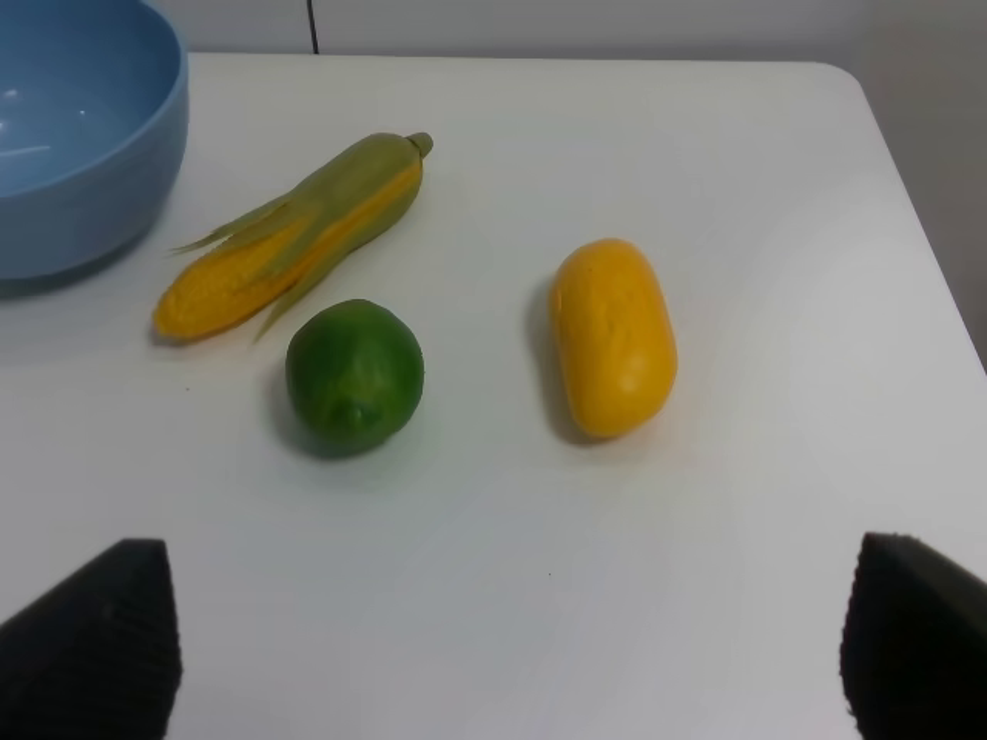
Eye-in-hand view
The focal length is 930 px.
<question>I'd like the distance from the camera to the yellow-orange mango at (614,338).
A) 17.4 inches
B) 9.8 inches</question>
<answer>A</answer>
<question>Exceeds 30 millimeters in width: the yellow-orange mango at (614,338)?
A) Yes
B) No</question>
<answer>A</answer>
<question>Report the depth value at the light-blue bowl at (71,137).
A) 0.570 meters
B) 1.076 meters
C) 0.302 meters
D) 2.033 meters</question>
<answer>A</answer>
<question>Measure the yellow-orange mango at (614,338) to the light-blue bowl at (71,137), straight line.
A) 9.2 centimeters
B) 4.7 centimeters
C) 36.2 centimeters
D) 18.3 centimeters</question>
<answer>C</answer>
